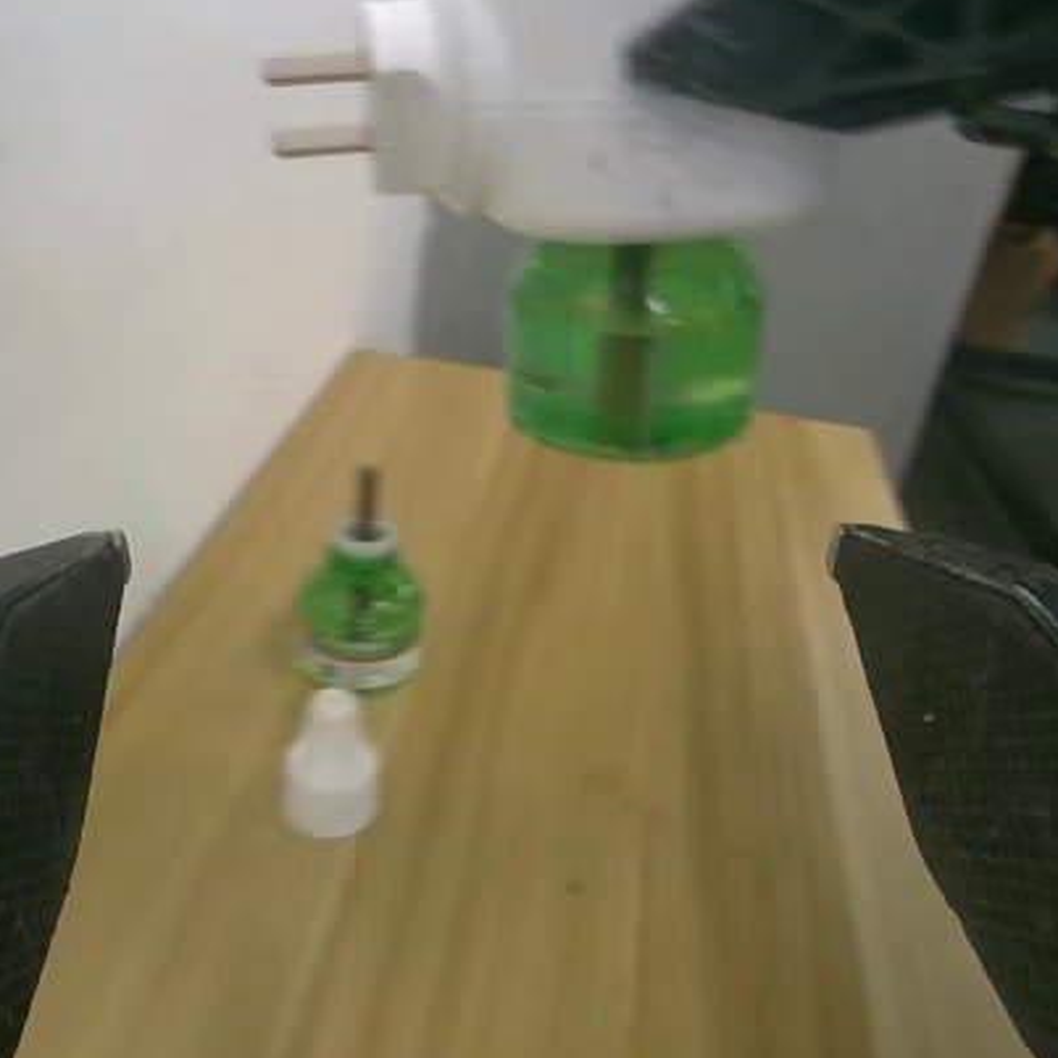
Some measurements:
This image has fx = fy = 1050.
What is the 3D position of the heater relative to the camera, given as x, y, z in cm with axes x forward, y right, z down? (13.1, 2.5, -4.8)
